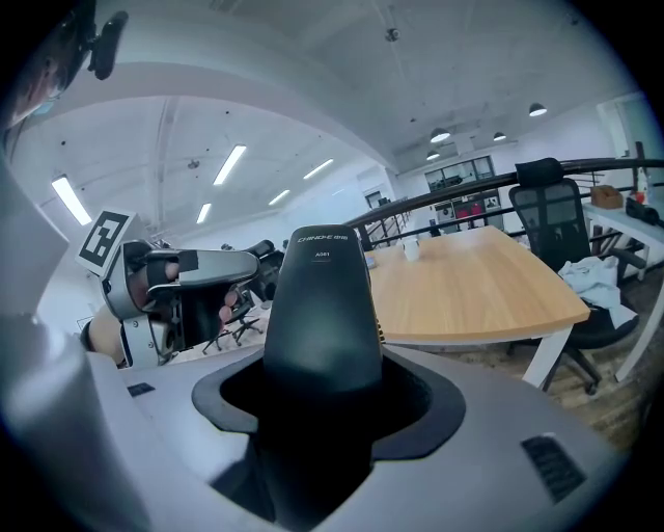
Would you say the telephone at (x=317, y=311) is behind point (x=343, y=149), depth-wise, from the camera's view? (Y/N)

N

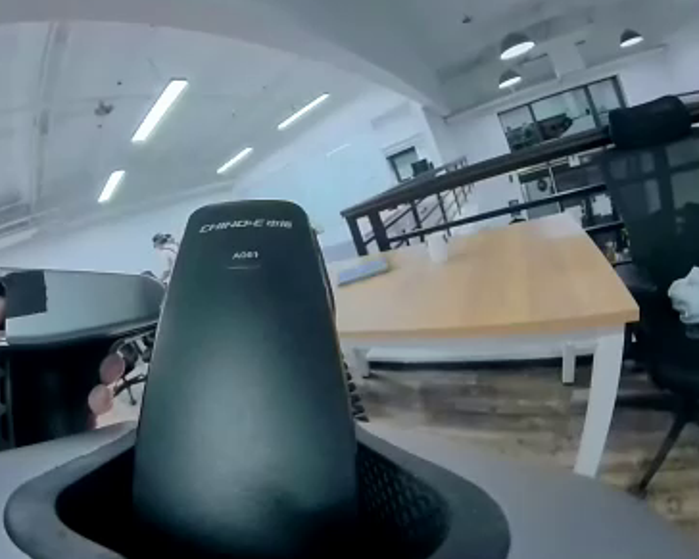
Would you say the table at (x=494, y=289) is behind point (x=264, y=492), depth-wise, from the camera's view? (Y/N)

Y

